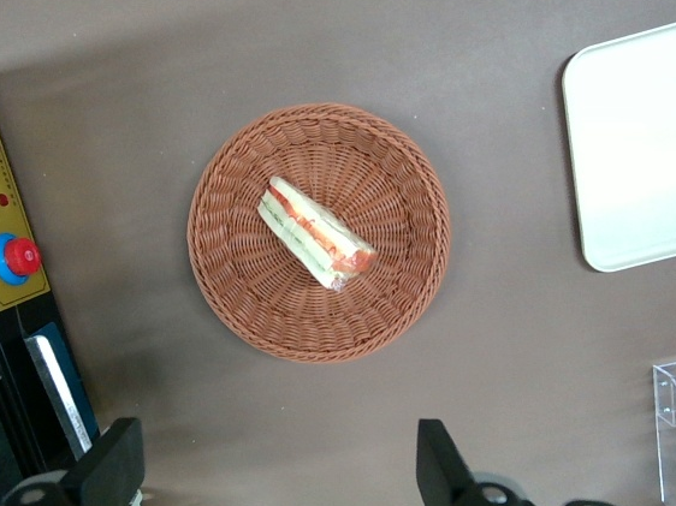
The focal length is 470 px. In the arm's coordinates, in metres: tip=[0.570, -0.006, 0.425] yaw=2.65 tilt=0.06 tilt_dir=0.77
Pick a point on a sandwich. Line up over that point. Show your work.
Sandwich: at (315, 232)
Spot straight below the gripper: (309, 260)
Error right in the image ≈ 0.005 m
Error up in the image ≈ 0.028 m
Image right, in the arm's axes = (cos(yaw), sin(yaw)) = (cos(2.65), sin(2.65)) = (-0.882, 0.472)
Image up, in the arm's axes = (-sin(yaw), cos(yaw)) = (-0.472, -0.882)
Move = error right × image right + error up × image up = 0.005 × (-0.882, 0.472) + 0.028 × (-0.472, -0.882) = (-0.018, -0.022) m
Goal = tip + move = (0.570, -0.006) + (-0.018, -0.022) = (0.552, -0.028) m
Length of the move = √((-0.018)² + (-0.022)²) = 0.028 m
Lined up before moving (within 0.02 m)? 0.028 ≥ 0.02, so no
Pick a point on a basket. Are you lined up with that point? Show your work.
Basket: at (230, 296)
Spot straight below the gripper: (309, 260)
Error right in the image ≈ -0.098 m
Error up in the image ≈ -0.057 m
Image right, in the arm's axes = (cos(yaw), sin(yaw)) = (cos(2.65), sin(2.65)) = (-0.882, 0.472)
Image up, in the arm's axes = (-sin(yaw), cos(yaw)) = (-0.472, -0.882)
Move = error right × image right + error up × image up = -0.098 × (-0.882, 0.472) + (-0.057) × (-0.472, -0.882) = (0.113, 0.004) m
Goal = tip + move = (0.570, -0.006) + (0.113, 0.004) = (0.683, -0.002) m
Length of the move = √(0.113² + 0.004²) = 0.113 m
Lined up (within 0.02 m)? 0.113 ≥ 0.02, so no
